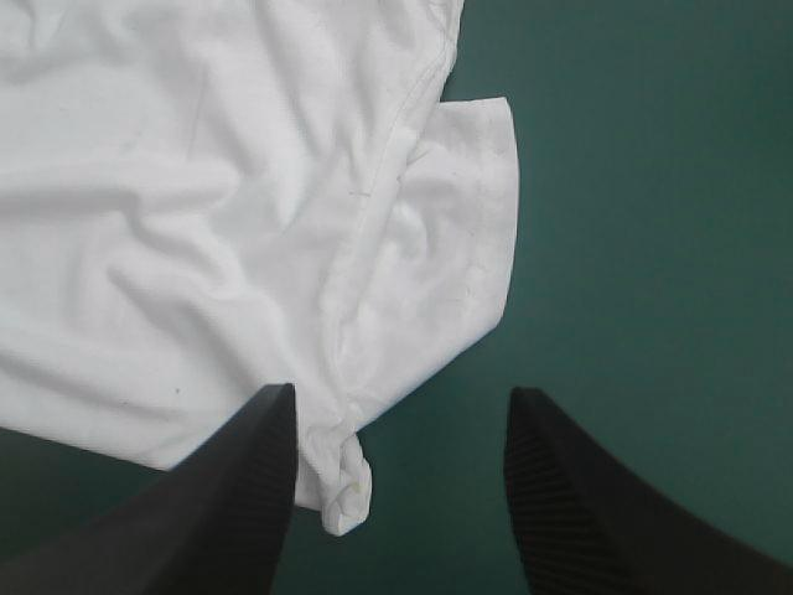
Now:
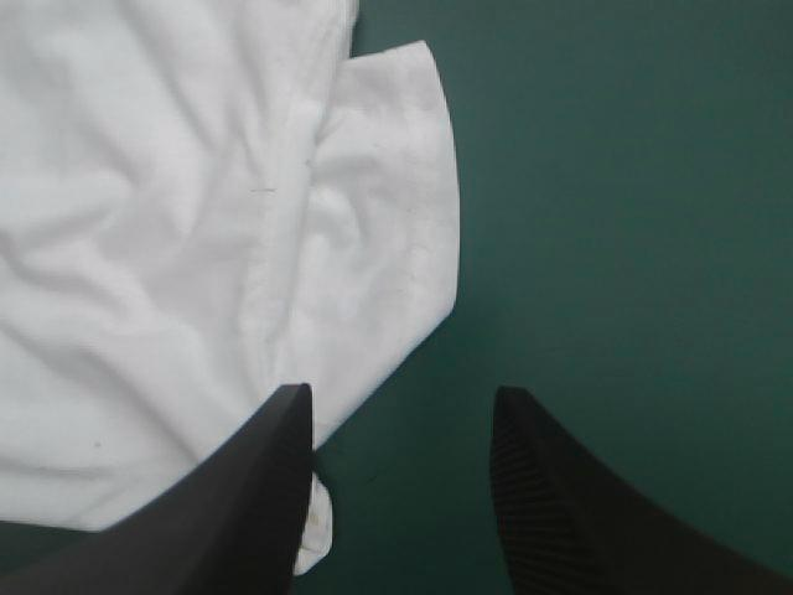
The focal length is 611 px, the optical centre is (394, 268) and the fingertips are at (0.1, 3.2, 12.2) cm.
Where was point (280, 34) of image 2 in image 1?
[393, 71]
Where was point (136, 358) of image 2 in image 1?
[226, 320]
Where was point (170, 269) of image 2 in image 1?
[267, 250]
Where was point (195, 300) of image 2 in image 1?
[285, 279]
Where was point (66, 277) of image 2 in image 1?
[178, 241]
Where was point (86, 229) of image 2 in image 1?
[201, 206]
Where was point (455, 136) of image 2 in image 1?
[520, 179]
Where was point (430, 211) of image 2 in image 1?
[490, 237]
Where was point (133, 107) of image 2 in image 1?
[257, 111]
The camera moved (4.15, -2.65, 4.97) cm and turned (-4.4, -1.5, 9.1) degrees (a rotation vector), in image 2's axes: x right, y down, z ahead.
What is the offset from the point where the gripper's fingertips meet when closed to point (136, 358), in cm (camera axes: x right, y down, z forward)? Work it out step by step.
Same point in image 1: (226, 320)
Lens distortion: small
Corrected for the turn = (226, 320) rotated by (4.4, 1.5, -9.1) degrees = (250, 297)
Disparity in x = 250 - 136 = 114 px
Pixels from centre = 250 - 394 = -144 px
Depth = (focal length * move right - pixels from centre * move ahead) / disparity = (611 * 4.15 - (-144) * 4.97) / 114 = (2535.65 - (-715.68)) / 114 = 3251.33 / 114 = 28.5 cm
Right of the camera = (x - centre x) * depth / focal length = (136 - 394) * 28.5 / 611 = -12.0 cm
Down from the camera = (y - centre y) * depth / focal length = (358 - 268) * 28.5 / 611 = 4.2 cm
Offset = (right, down, depth) - fingertips = (-12.0, 4.2, 28.5) - (0.1, 3.2, 12.2) = (-12.1, 1.0, 16.3) cm
Between the fingers? no
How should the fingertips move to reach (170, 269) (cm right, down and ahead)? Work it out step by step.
Same point in image 1: (267, 250)
Lens distortion: small
Corrected for the turn = (267, 250) rotated by (4.4, 1.5, -9.1) degrees = (278, 222)
Disparity in x = 278 - 170 = 108 px
Pixels from centre = 278 - 394 = -116 px
Depth = (focal length * move right - pixels from centre * move ahead) / disparity = (611 * 4.15 - (-116) * 4.97) / 108 = (2535.65 - (-576.52)) / 108 = 3112.17 / 108 = 28.8 cm
Right of the camera = (x - centre x) * depth / focal length = (170 - 394) * 28.8 / 611 = -10.6 cm
Down from the camera = (y - centre y) * depth / focal length = (269 - 268) * 28.8 / 611 = 0.0 cm
Offset = (right, down, depth) - fingertips = (-10.6, 0.0, 28.8) - (0.1, 3.2, 12.2) = (-10.7, -3.2, 16.6) cm
Between the fingers? no
